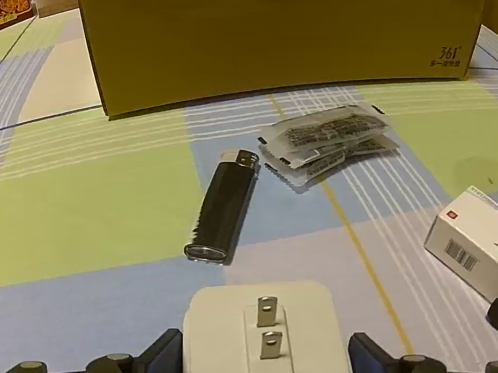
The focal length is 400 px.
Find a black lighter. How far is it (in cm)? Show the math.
Location: (224, 208)
Edge pixels: (203, 200), (246, 214)
Span in the image = √((246 − 203)² + (214 − 200)²) = 45 px
Actual span ≈ 2.4 cm
Distance = focal length × actual span / span in the image = 400 × 2.4 / 45 = 21.3 cm
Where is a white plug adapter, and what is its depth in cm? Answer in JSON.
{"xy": [268, 358], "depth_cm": 12.9}
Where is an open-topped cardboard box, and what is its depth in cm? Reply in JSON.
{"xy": [279, 14], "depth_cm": 25.3}
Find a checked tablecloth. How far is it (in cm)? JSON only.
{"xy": [64, 202], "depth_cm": 22.6}
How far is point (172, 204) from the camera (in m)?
0.226
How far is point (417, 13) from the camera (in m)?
0.275
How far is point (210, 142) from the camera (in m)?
0.265
